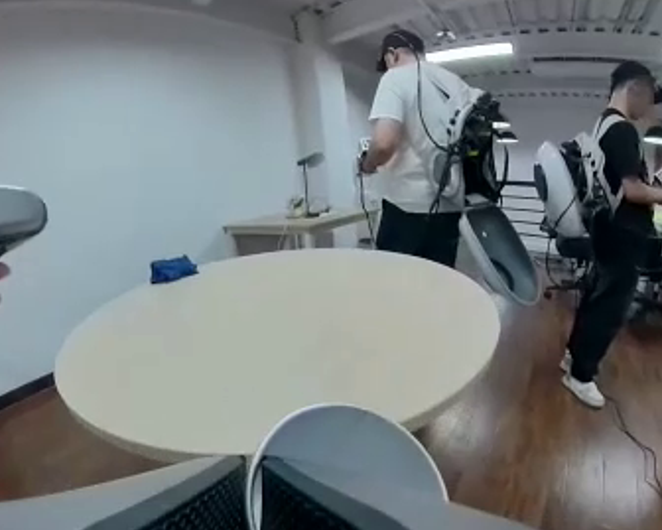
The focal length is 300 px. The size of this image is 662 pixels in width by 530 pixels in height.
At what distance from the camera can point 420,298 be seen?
640mm

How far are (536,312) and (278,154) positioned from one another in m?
2.68

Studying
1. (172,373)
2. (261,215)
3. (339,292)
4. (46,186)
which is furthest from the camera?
(261,215)

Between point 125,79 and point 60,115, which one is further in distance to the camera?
point 125,79

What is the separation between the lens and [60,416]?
1102 millimetres

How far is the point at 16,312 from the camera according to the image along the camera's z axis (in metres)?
1.19

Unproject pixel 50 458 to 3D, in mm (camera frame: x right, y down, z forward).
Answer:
(-1320, 900, 823)

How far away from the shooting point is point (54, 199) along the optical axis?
137.2 cm

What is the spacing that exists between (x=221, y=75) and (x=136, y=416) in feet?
9.06

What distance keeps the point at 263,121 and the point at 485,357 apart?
2.83 metres

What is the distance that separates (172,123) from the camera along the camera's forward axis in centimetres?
197.9

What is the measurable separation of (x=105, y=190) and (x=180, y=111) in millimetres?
853

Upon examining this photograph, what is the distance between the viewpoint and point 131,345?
0.48 meters

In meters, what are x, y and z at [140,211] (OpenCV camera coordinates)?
(-1.325, -0.428, 1.855)

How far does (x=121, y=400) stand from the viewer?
324 mm

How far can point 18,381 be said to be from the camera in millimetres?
1166

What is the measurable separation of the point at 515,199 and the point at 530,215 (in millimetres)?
307

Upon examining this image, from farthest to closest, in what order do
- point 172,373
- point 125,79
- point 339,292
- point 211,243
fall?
1. point 211,243
2. point 125,79
3. point 339,292
4. point 172,373

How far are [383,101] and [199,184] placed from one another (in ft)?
5.35

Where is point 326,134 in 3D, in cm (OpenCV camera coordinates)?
(-1.9, -134.8, 307.6)

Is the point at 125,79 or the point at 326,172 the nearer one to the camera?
the point at 125,79

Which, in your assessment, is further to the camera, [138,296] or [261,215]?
[261,215]

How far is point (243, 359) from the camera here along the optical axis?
43.6 cm
